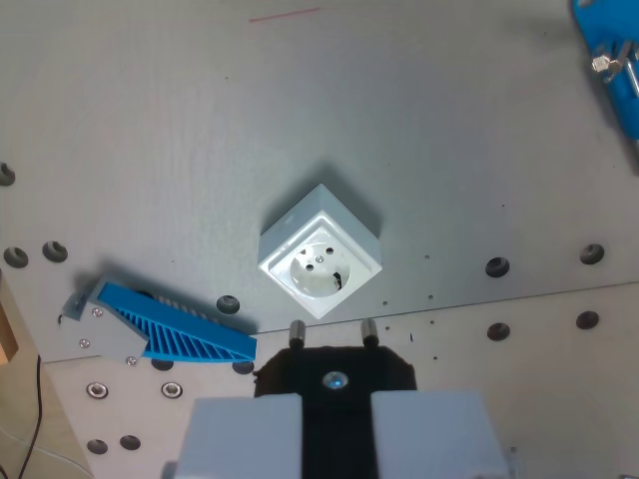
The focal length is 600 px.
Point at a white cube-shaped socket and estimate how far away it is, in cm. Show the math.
Location: (318, 251)
Edges: (282, 217), (355, 289)
Size in the image = √((355 − 282)² + (289 − 217)²) = 103 px
Real size ≈ 7.3 cm
Distance = focal length × real size ÷ size in the image = 600 × 7.3 ÷ 103 = 42.5 cm
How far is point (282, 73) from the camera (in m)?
0.39
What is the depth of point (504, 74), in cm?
39.6
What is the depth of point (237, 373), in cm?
50.8
